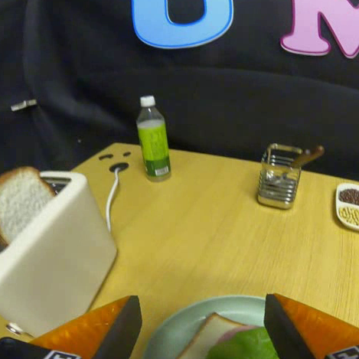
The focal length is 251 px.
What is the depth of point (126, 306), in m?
0.13
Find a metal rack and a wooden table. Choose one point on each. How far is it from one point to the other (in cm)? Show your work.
Metal rack: at (281, 177), depth ≈ 45.7 cm
Wooden table: at (207, 237), depth ≈ 43.0 cm
Offset across the image ≈ 18.6 cm
Depth offset = 45.7 - 43.0 = 2.7 cm
Total distance = √(offset across the image² + depth offset²) = √(18.6² + 2.7²) = 18.8 cm
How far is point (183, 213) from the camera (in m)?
0.49
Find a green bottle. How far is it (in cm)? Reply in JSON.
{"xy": [152, 139], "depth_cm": 52.4}
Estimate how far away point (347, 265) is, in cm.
35.3
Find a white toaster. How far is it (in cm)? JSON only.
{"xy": [40, 260], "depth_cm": 21.0}
